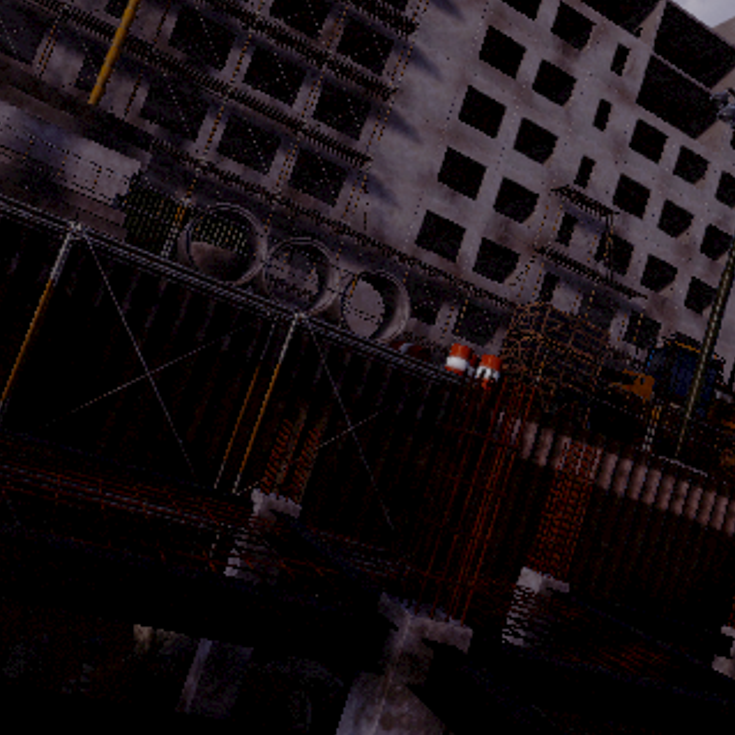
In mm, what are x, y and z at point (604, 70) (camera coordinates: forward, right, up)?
(46625, 15368, 19171)

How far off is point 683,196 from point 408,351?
39.6 metres

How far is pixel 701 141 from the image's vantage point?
5239 centimetres

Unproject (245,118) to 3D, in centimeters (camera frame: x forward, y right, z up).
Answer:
(3668, -599, 1242)

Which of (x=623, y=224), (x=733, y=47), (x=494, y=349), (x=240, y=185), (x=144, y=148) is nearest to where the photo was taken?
(x=144, y=148)

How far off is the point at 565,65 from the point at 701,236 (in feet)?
49.7

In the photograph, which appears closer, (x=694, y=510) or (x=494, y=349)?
(x=694, y=510)

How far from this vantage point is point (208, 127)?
124ft

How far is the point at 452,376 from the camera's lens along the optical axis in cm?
1556

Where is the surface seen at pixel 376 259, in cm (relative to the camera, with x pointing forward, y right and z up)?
(4136, 61, 614)

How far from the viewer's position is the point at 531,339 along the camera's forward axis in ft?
60.3

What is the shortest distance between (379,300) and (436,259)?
4.40 metres

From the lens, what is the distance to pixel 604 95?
46686 millimetres

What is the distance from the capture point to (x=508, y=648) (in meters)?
6.55

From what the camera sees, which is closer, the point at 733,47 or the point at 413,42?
the point at 413,42

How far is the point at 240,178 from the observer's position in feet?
121

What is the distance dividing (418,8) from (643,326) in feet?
85.6

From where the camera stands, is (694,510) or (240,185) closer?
(694,510)

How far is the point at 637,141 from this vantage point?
51.7 metres

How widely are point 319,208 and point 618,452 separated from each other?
2588 cm

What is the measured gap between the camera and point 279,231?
44.4 m

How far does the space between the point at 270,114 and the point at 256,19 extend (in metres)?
4.52

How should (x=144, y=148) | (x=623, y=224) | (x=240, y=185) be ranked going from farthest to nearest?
(x=623, y=224) > (x=240, y=185) > (x=144, y=148)
